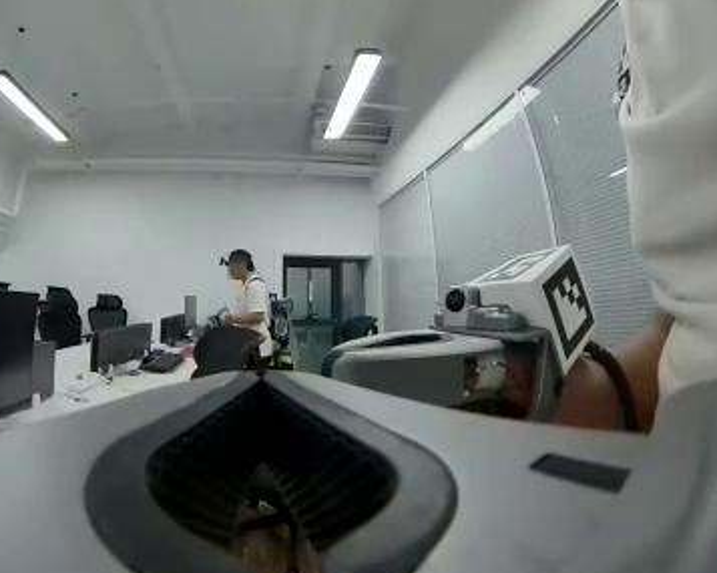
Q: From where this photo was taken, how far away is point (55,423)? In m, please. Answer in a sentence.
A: The depth is 0.05m.
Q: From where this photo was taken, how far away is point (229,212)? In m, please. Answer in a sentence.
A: The depth is 3.45m.
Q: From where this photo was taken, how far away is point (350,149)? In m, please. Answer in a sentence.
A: The depth is 3.66m.
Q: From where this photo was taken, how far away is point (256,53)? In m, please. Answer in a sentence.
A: The depth is 2.28m.
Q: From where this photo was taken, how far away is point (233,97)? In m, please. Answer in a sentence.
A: The depth is 2.81m.
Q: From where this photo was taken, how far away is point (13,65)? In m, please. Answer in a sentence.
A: The depth is 1.18m.
